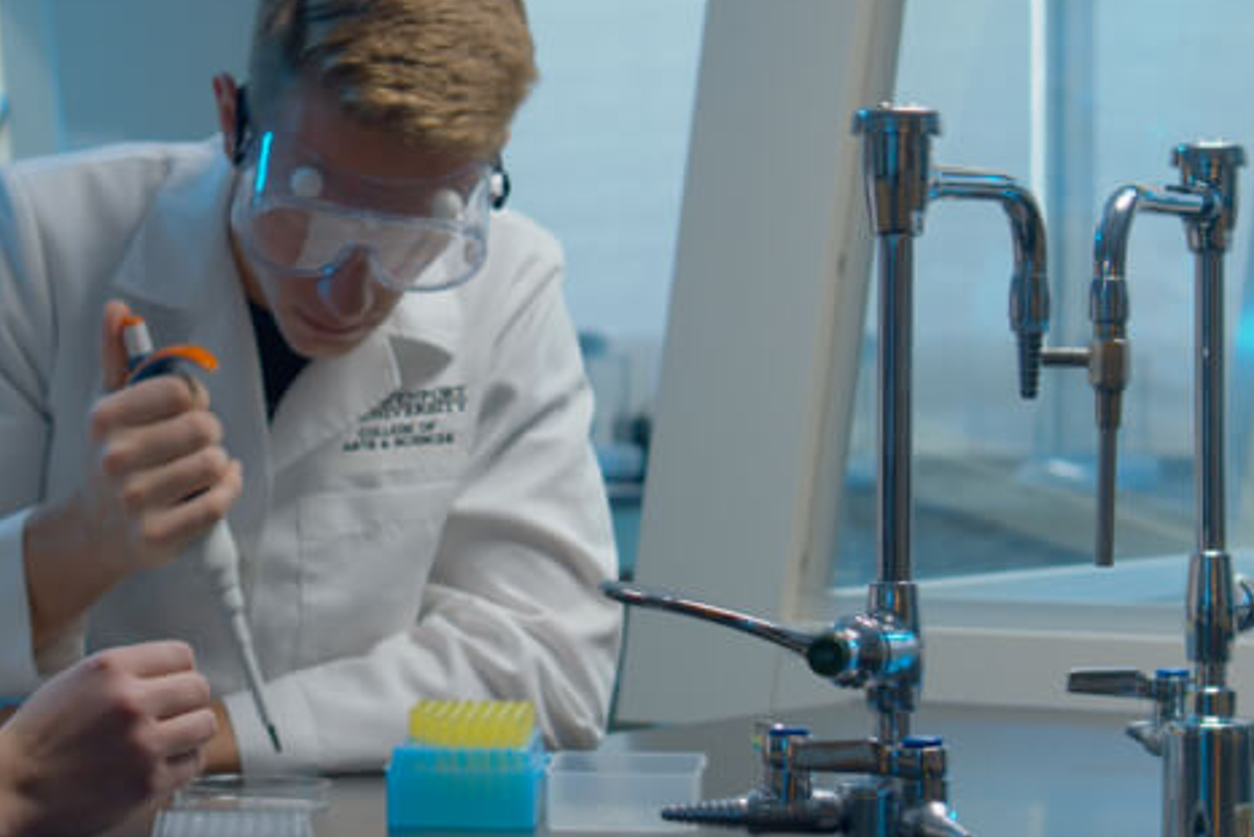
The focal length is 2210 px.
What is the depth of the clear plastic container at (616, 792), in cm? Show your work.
Edge pixels: (546, 791), (702, 791)
True size ≈ 10.8 cm
Apparent size = 702 − 546 = 156 px
Distance = focal length × true size ÷ apparent size = 2210 × 10.8 ÷ 156 = 153.0 cm
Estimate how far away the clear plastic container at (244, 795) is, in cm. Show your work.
Edge pixels: (184, 788), (334, 795)
True size ≈ 10.7 cm
Apparent size = √((334 − 184)² + (795 − 788)²) = 150 px
Distance = focal length × true size ÷ apparent size = 2210 × 10.7 ÷ 150 = 157.6 cm
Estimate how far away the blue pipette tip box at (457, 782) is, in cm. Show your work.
Edge pixels: (385, 786), (546, 788)
True size ≈ 11.1 cm
Apparent size = √((546 − 385)² + (788 − 786)²) = 161 px
Distance = focal length × true size ÷ apparent size = 2210 × 11.1 ÷ 161 = 152.4 cm
